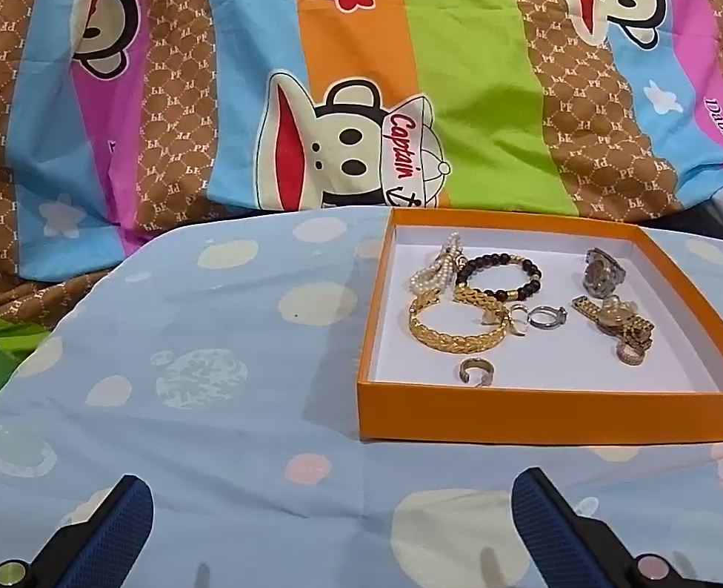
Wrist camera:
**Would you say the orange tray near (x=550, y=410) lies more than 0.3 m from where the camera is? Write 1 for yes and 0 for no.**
0

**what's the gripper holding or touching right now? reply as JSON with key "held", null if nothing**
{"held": null}

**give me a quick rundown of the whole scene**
An open orange box with a white inside sits on a light blue spotted cloth, holding several pieces of jewelry such as bracelets and rings. Behind it is a colorful striped fabric with cartoon monkey faces. Two dark gripper fingers show at the bottom of the frame.

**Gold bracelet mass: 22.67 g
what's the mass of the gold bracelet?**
22.67 g

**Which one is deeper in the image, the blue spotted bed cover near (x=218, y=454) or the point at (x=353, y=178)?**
The point at (x=353, y=178) is the farther one.

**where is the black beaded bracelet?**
It's inside the open box, just behind the gold bracelet.

